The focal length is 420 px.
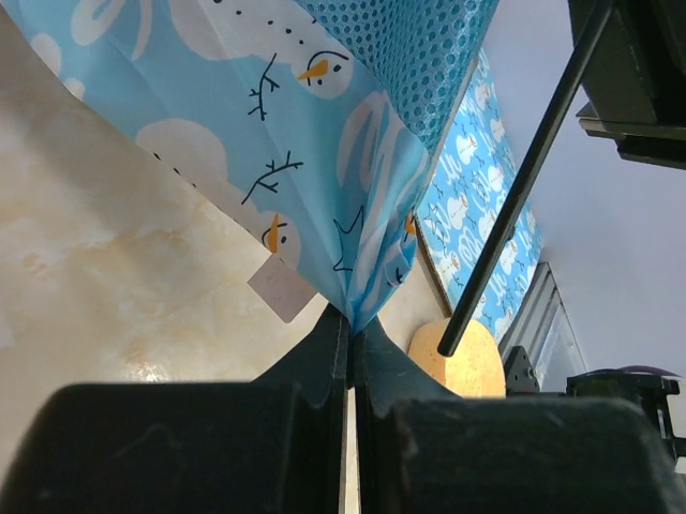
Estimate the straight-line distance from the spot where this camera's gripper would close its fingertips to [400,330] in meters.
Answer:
0.21

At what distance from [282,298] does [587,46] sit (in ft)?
0.40

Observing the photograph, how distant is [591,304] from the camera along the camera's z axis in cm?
66.2

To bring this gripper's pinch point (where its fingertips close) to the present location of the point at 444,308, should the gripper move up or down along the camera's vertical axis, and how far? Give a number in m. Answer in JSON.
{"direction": "down", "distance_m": 0.031}

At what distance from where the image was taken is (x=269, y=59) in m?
0.12

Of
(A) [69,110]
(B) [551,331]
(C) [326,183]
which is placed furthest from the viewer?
(B) [551,331]

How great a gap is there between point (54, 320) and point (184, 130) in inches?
4.05

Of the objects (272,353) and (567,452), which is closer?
(567,452)

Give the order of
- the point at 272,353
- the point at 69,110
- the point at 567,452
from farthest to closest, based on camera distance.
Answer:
the point at 272,353 → the point at 69,110 → the point at 567,452

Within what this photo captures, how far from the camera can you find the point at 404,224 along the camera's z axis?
113mm

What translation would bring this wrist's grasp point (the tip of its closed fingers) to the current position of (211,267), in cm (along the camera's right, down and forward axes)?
(-7.7, -1.4, 8.3)

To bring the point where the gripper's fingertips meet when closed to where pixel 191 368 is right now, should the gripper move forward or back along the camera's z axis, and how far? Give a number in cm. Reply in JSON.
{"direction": "forward", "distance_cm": 6.3}

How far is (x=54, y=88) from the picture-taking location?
0.19 metres

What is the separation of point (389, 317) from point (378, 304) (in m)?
0.23

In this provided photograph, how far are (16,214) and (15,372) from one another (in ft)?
0.21

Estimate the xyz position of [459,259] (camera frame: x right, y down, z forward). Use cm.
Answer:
(11.0, 0.2, 41.4)

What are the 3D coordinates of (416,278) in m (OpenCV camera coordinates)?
(0.062, 0.019, 0.381)

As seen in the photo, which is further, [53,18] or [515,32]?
[515,32]

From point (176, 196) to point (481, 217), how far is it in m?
0.36

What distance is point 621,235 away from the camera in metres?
0.59

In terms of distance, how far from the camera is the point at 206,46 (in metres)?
0.13

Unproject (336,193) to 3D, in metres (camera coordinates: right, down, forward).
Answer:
(-0.004, -0.018, 0.120)

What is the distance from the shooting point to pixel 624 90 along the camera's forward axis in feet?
0.33

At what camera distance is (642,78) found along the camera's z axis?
0.09 meters

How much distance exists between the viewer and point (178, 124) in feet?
0.46

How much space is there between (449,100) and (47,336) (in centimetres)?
17.9

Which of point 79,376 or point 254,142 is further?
point 79,376
